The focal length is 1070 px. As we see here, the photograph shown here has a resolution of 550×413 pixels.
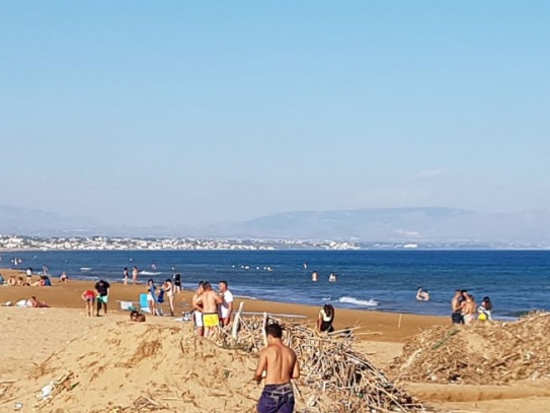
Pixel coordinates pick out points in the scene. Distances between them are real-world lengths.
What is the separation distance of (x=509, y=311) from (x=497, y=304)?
5071 millimetres

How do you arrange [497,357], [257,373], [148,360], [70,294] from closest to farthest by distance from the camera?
[257,373], [148,360], [497,357], [70,294]

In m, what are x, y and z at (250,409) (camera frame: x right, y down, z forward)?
(-0.37, 3.11, 16.26)

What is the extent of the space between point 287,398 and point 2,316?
81.8 ft

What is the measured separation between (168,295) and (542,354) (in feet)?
65.4

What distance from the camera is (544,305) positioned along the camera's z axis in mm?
51761

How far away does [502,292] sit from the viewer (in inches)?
2578

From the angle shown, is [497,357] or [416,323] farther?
[416,323]

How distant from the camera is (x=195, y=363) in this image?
1667 centimetres

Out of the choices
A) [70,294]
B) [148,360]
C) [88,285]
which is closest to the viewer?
[148,360]

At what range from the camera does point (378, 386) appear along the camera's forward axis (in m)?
17.3

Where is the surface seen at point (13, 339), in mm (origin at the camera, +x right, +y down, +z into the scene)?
(-6954, 3545, 28628)

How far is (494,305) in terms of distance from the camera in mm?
52518

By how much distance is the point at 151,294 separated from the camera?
121 ft

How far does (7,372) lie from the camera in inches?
851

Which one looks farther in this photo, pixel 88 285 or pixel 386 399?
pixel 88 285

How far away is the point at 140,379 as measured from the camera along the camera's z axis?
54.2ft

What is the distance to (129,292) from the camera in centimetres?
5942

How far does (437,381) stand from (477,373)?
0.84 meters

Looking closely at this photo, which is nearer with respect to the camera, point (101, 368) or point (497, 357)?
point (101, 368)

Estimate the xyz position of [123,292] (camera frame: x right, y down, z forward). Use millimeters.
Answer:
(-8390, 4778, 59314)

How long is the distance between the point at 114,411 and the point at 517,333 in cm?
928

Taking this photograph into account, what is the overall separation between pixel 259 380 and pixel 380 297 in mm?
48821
